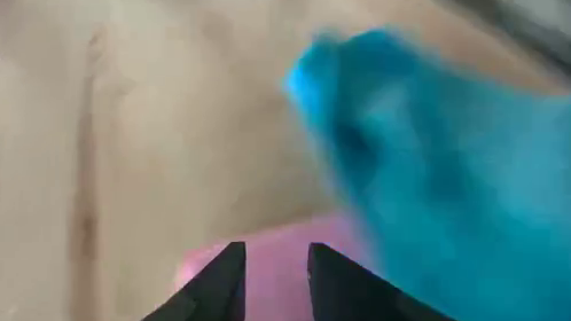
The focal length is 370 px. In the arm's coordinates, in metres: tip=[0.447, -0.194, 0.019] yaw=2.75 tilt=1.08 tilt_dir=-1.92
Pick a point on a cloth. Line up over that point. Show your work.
Cloth: pixel (463, 156)
Where the gripper would land: (276, 306)
Offset right in the picture: about 0.084 m
Offset up in the picture: about 0.061 m
Picture right, in the arm's axes = (cos(yaw), sin(yaw)) = (cos(2.75), sin(2.75)) = (-0.924, 0.382)
Picture up, in the arm's axes = (-sin(yaw), cos(yaw)) = (-0.382, -0.924)
Move = offset right * picture right + offset up * picture up = 0.084 * (-0.924, 0.382) + 0.061 * (-0.382, -0.924) = (-0.101, -0.024) m
Goal = tip + move = (0.447, -0.194) + (-0.101, -0.024) = (0.346, -0.218) m
Distance to move = sqrt((-0.101)^2 + (-0.024)^2) = 0.104 m
Lined up before the move (within 0.02 m)? 0.104 >= 0.02, so no
